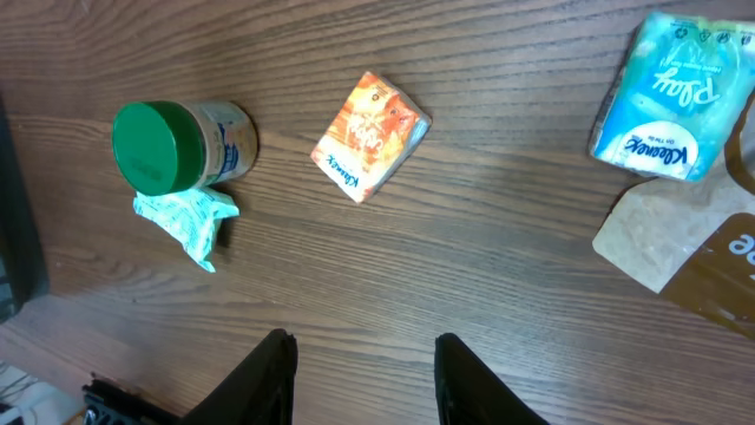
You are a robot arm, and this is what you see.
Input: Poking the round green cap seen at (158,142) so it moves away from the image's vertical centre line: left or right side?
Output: right
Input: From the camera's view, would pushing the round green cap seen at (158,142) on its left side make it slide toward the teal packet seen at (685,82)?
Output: yes
